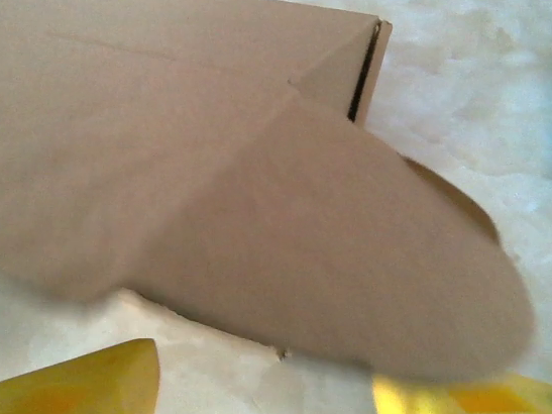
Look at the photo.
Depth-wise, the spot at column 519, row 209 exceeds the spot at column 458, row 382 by 132mm.
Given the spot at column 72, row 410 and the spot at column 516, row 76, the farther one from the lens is the spot at column 516, row 76.
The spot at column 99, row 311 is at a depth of 185mm.
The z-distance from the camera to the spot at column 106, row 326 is 182mm.
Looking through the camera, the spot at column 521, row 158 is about 208mm away.
